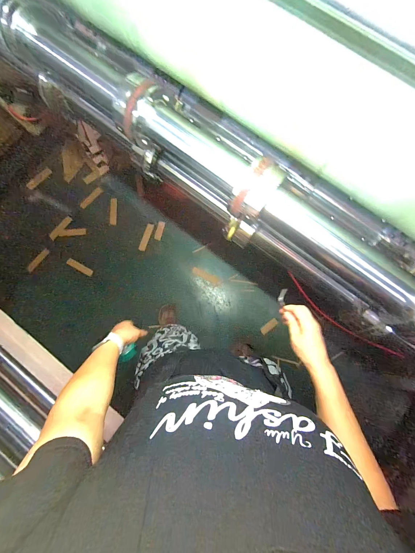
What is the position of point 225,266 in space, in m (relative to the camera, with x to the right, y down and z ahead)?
(0.114, -0.060, 1.468)

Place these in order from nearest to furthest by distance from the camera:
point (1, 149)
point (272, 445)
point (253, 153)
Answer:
point (272, 445), point (253, 153), point (1, 149)

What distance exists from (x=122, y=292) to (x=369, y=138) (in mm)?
1339

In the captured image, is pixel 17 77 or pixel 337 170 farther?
pixel 17 77

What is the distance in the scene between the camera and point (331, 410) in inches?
15.77

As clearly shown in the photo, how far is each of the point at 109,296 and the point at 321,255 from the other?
128.9 centimetres

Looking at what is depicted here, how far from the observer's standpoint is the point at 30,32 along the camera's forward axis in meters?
0.55

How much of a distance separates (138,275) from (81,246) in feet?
1.31

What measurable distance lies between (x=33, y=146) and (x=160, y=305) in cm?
119.4

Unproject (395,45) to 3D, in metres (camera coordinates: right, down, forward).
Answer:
(0.217, -0.266, 0.272)

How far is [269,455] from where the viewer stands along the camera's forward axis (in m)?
0.22

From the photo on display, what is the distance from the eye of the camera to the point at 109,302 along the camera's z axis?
144.6 cm

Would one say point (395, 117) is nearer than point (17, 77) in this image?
Yes

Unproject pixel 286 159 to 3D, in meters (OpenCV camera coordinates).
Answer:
(0.212, -0.316, 0.636)

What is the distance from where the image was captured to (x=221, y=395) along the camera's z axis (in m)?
0.26

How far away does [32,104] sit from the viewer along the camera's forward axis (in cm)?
121.0

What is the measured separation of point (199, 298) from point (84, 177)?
3.475 feet

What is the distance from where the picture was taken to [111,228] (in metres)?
1.52

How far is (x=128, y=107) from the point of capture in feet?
1.61

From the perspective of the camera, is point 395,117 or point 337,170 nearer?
point 395,117

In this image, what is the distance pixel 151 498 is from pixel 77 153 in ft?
5.71

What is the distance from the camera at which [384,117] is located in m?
0.48

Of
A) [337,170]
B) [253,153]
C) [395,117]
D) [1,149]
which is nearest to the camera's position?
[395,117]
